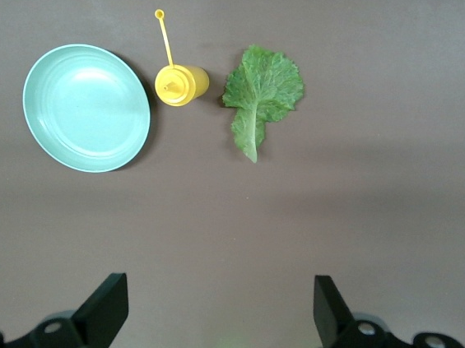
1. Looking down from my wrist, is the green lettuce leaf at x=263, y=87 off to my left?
No
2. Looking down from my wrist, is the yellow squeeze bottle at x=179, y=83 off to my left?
Yes
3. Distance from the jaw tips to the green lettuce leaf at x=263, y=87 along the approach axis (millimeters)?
About 342 mm
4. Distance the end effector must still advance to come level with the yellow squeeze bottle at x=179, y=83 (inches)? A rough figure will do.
About 8 in
